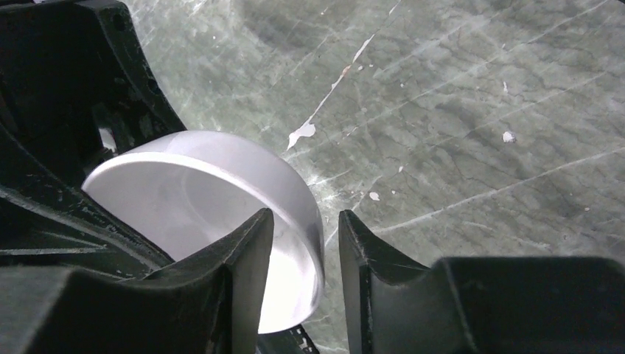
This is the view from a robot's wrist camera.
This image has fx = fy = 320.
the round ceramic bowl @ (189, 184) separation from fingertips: 6.8 cm
